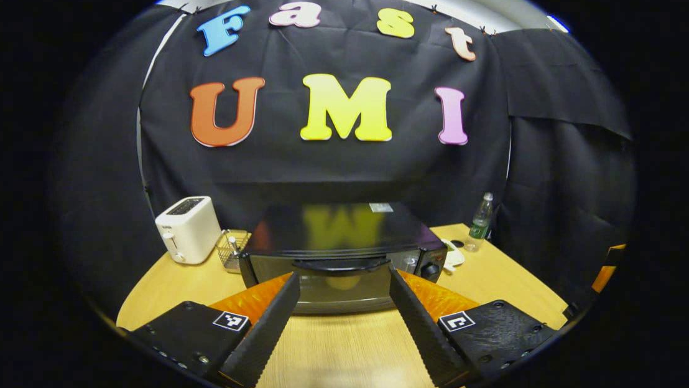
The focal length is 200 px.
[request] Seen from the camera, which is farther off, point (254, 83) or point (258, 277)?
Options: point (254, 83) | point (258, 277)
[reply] point (254, 83)
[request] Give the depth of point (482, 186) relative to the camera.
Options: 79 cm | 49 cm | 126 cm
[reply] 79 cm
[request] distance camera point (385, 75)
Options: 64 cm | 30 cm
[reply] 64 cm
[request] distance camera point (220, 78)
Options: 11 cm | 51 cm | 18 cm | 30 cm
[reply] 51 cm
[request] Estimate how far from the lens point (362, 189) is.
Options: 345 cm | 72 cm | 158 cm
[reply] 72 cm
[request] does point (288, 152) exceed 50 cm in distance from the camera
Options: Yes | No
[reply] Yes
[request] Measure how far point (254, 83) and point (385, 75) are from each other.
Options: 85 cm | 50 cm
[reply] 50 cm
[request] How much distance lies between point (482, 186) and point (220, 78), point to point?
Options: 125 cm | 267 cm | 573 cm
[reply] 125 cm
